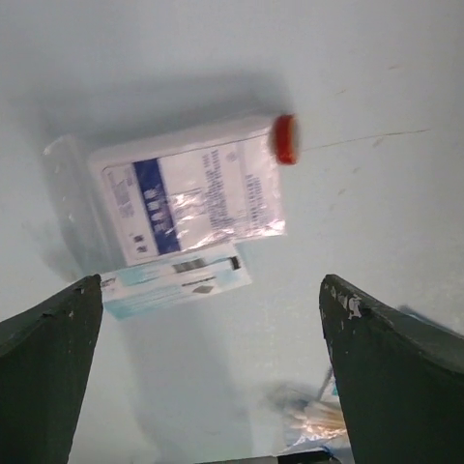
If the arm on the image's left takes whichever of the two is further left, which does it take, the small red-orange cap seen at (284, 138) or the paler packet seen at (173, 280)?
the paler packet

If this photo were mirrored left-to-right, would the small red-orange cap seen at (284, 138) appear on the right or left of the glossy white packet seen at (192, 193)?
left

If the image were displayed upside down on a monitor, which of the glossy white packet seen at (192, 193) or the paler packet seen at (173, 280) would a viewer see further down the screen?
the glossy white packet

